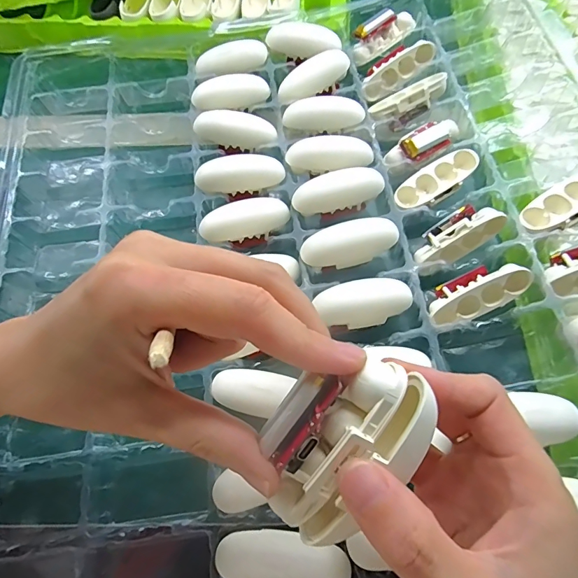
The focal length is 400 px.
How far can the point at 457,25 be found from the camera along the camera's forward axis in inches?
13.55

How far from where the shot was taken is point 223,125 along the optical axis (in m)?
0.326

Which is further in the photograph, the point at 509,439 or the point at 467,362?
the point at 467,362

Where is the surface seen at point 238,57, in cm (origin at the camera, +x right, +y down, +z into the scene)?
(-4.4, -20.1, 35.1)

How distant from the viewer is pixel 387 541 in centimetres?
10.6

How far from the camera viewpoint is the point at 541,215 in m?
0.262

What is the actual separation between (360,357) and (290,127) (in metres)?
0.273

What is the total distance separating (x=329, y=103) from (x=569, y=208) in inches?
7.43

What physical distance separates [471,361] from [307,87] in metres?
0.261

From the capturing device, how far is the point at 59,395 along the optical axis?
0.421ft

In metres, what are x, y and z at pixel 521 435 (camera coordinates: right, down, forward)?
(0.076, 0.048, 0.131)

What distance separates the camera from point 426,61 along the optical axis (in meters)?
0.338

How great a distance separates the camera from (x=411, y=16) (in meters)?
0.367

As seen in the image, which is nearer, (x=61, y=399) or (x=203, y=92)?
(x=61, y=399)

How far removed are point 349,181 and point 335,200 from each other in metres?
0.016

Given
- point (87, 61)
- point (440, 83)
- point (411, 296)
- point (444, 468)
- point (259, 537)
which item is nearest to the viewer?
point (444, 468)

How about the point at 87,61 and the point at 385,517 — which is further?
the point at 87,61

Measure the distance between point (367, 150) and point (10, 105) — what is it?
1.014ft

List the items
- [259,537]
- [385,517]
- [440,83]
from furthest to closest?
[440,83], [259,537], [385,517]

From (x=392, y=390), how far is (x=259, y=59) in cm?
33.9

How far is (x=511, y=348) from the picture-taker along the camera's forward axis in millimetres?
258

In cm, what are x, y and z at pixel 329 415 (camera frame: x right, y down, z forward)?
(1.3, 4.0, 12.6)

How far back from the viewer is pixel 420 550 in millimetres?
103
